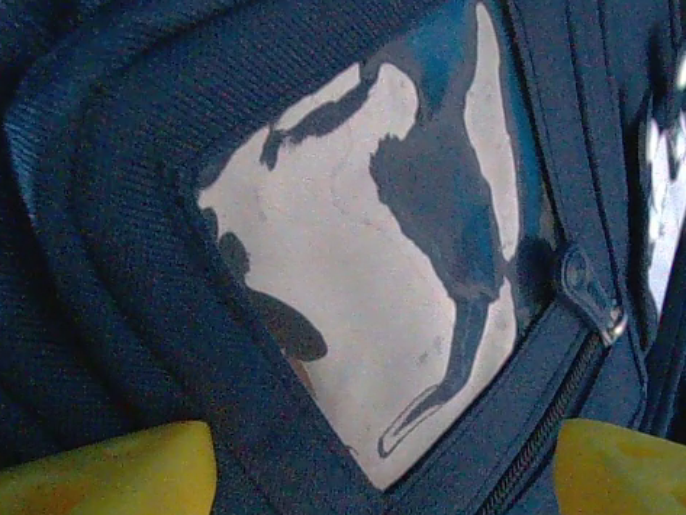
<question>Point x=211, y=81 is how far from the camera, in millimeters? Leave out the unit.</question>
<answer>89</answer>
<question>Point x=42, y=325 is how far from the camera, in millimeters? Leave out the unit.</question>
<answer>82</answer>
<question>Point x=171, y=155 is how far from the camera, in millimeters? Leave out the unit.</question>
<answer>85</answer>
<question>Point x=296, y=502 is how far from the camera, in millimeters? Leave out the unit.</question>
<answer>116</answer>
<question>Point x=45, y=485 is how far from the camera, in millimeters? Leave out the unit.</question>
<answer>73</answer>
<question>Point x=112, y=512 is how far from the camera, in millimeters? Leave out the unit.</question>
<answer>65</answer>
